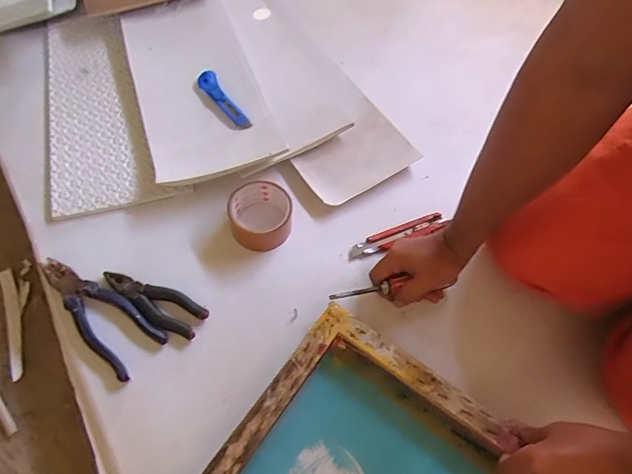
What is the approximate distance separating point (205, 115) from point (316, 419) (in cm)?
48.3

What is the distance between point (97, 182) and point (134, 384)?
294 mm

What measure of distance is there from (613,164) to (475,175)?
137 millimetres

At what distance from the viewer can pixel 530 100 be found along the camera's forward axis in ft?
1.288

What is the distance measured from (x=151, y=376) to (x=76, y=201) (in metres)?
0.269

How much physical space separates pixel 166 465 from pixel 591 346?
545 mm

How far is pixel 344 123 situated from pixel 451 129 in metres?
0.214

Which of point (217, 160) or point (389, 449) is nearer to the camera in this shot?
point (389, 449)

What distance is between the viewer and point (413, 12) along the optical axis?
891 mm

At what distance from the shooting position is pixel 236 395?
515mm

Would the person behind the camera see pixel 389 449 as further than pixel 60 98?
No

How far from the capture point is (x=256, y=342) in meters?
0.546

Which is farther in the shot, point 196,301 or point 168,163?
point 168,163

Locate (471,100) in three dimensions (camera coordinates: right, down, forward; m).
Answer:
(0.285, -0.251, 0.778)

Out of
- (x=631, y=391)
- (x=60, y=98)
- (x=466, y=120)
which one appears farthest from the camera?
(x=466, y=120)

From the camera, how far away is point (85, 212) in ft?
1.937

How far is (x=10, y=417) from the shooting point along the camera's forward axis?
1.750ft

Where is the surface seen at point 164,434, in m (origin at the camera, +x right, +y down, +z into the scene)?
(-0.171, 0.223, 0.480)

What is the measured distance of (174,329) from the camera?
1.748 ft

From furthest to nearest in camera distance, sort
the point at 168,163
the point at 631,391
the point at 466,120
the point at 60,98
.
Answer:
the point at 466,120, the point at 60,98, the point at 168,163, the point at 631,391

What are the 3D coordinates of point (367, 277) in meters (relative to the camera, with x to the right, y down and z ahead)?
(0.071, 0.056, 0.594)

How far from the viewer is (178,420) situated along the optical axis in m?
0.489

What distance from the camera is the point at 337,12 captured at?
2.880ft
